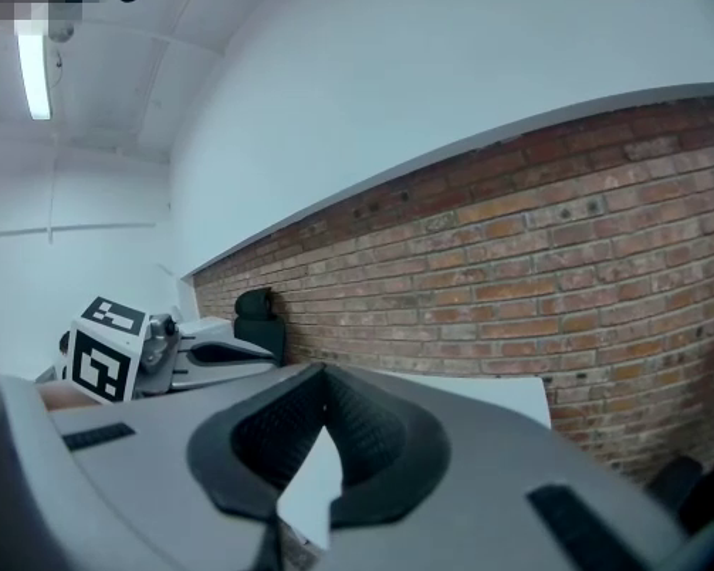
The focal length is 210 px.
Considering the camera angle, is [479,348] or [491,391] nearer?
[491,391]

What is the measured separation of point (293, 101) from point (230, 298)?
140.7cm

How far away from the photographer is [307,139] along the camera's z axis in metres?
0.658

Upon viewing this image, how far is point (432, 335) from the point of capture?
698mm

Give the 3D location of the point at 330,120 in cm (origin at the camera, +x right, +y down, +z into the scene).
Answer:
(-8.0, -55.0, 59.3)

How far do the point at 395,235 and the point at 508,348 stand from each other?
500 millimetres

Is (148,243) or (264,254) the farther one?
(148,243)

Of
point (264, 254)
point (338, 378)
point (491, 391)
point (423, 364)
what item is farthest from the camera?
point (264, 254)

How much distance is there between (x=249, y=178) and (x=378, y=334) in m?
0.931

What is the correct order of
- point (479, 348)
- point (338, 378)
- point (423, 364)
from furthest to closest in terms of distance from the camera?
1. point (423, 364)
2. point (479, 348)
3. point (338, 378)

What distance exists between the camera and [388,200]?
696mm

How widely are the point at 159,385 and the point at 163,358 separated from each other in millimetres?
32

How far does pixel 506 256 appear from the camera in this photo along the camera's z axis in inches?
21.23

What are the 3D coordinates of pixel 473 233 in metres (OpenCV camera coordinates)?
(0.338, -0.143, 0.577)

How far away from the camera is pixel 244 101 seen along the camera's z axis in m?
0.831

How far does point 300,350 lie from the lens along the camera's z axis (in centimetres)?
109.6

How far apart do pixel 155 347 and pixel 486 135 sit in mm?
705

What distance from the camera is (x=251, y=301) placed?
3.471ft

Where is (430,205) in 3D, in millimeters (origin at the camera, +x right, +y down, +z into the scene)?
(232, -243, 624)

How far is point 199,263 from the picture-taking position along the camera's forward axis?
4.763 ft

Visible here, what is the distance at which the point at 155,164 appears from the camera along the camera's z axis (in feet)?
5.672

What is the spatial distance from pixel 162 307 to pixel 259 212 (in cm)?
207.7

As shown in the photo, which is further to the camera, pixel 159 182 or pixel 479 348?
pixel 159 182
